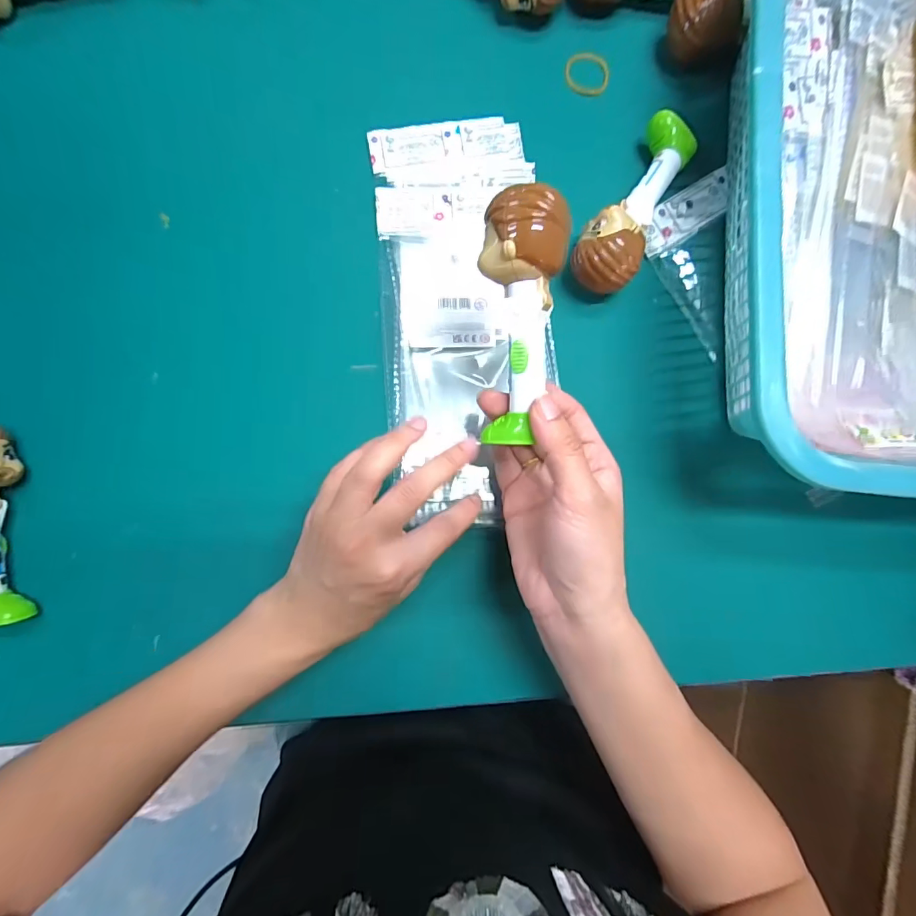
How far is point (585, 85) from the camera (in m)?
0.328
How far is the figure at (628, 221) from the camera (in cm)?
30.6
